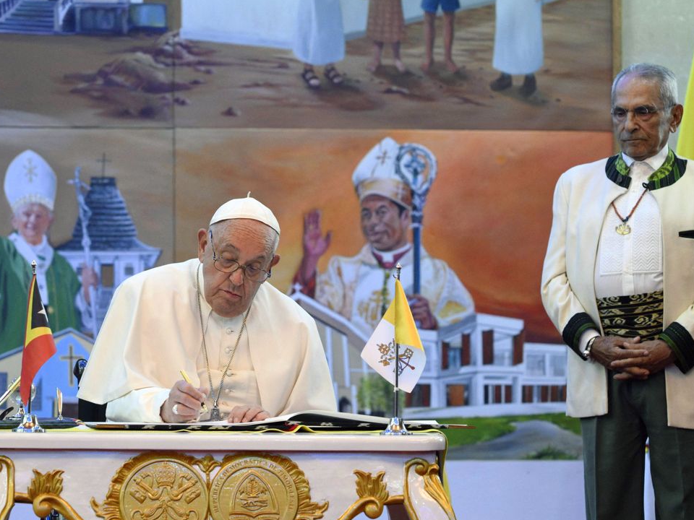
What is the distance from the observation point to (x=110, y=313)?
7.18 metres

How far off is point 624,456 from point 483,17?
535 cm

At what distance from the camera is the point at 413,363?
5.92 meters

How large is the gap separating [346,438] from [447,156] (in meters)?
7.26

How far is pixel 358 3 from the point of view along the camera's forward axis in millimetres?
12267

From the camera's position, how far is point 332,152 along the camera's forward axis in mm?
12269

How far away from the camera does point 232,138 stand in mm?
12187

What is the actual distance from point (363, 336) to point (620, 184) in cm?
456

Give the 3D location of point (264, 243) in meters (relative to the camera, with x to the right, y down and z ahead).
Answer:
(-0.27, -0.05, 6.69)

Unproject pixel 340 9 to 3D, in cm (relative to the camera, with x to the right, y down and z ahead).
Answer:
(-4, -147, 1227)

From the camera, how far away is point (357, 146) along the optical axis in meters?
12.3

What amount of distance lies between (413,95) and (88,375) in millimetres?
5590

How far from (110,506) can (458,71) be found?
7.54 meters

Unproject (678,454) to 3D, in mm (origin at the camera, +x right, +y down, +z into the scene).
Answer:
(1157, 680, 7278)

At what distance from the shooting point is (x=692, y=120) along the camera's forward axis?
37.2 ft

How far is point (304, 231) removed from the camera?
481 inches

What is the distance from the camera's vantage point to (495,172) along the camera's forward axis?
1233 centimetres

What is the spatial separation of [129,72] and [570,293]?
4991 millimetres
